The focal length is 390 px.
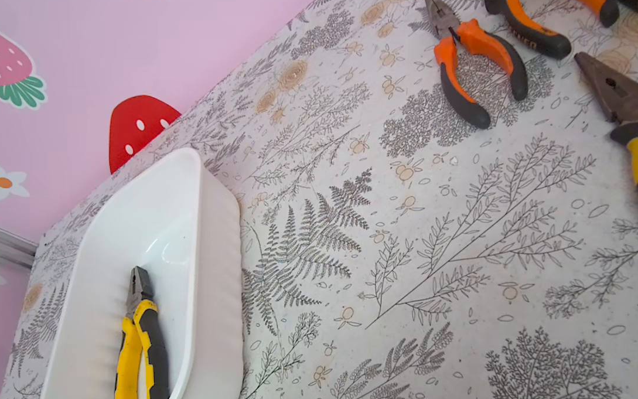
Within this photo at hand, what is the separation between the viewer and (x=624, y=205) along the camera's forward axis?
0.627 feet

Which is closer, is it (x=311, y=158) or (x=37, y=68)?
(x=311, y=158)

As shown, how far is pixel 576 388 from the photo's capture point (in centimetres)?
16.6

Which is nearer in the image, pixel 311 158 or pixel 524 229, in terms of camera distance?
pixel 524 229

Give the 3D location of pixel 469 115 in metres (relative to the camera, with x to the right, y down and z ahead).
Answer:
(0.105, -0.054, 0.270)

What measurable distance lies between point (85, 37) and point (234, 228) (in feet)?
1.12

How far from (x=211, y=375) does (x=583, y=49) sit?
311 millimetres

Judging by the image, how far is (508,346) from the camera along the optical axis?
0.19 m

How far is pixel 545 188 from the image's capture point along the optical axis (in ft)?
0.72

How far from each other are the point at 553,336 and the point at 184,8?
20.67 inches

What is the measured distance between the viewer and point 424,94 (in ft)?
1.04

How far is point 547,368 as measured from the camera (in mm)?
177

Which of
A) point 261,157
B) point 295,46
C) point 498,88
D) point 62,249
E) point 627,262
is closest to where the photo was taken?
point 627,262

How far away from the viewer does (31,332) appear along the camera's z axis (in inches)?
20.79

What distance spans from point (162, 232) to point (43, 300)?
25.6 centimetres

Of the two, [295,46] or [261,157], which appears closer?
[261,157]

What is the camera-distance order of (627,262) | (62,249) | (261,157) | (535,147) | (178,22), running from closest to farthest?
(627,262) < (535,147) < (261,157) < (178,22) < (62,249)

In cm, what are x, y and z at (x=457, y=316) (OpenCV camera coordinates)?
(8.0, 6.4, 21.6)

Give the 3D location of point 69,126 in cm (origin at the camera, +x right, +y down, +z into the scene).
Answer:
(-34.1, -9.0, 58.9)

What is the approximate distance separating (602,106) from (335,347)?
0.21m

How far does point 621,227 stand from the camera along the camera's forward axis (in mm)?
187

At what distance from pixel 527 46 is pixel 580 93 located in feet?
0.20

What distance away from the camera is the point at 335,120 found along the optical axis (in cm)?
36.8
